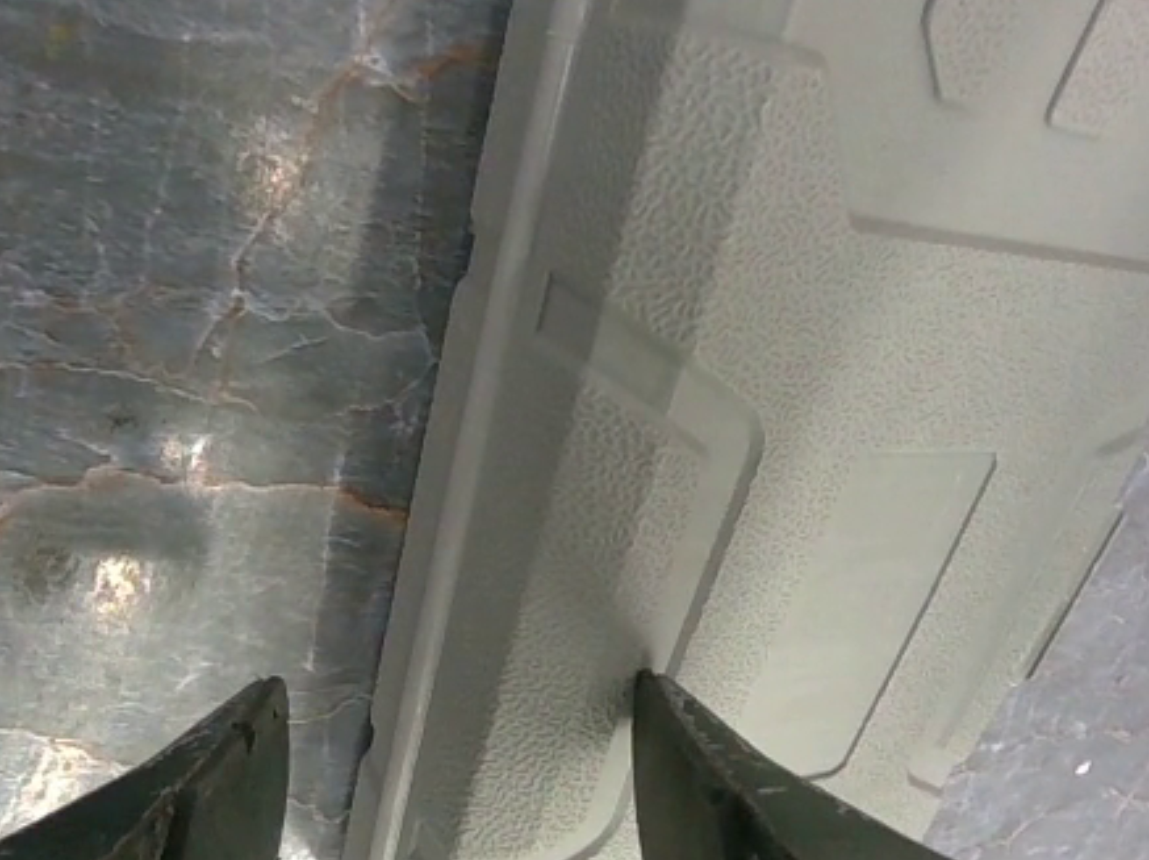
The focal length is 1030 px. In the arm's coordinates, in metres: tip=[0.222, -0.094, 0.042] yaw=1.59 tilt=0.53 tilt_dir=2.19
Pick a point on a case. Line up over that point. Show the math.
Case: pixel (797, 387)
Spot straight below the gripper: (456, 709)
Gap right in the picture ≈ 0.041 m
Gap up in the picture ≈ 0.048 m
Picture right, in the arm's axes = (cos(yaw), sin(yaw)) = (cos(1.59), sin(1.59)) = (-0.019, 1.000)
Picture up, in the arm's axes = (-sin(yaw), cos(yaw)) = (-1.000, -0.019)
Move = gap right * picture right + gap up * picture up = 0.041 * (-0.019, 1.000) + 0.048 * (-1.000, -0.019) = (-0.049, 0.040) m
New position = tip + move = (0.222, -0.094) + (-0.049, 0.040) = (0.173, -0.054) m
Distance to move = sqrt((-0.049)^2 + 0.040^2) = 0.063 m
Already lined up (within 0.02 m)? 0.063 >= 0.02, so no
